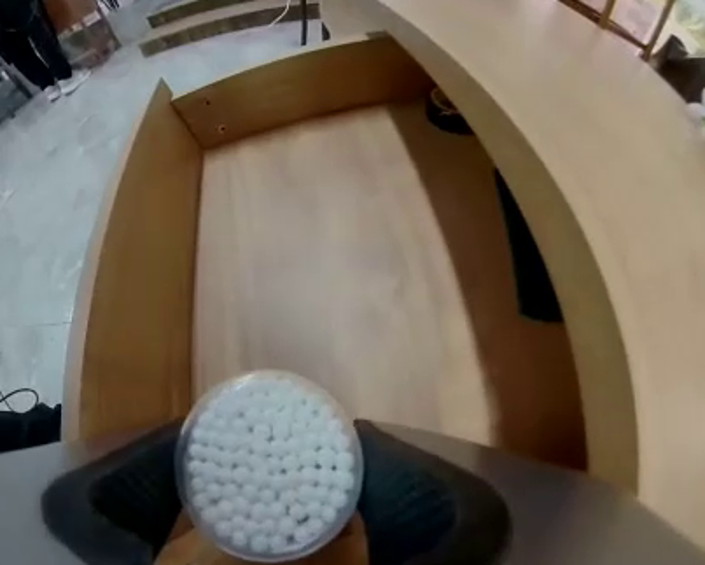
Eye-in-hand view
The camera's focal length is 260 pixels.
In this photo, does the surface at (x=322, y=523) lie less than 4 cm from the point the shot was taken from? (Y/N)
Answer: N
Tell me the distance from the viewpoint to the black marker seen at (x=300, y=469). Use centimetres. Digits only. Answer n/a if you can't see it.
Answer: n/a
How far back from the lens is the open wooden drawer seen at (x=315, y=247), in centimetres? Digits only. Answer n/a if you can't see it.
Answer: 18.4
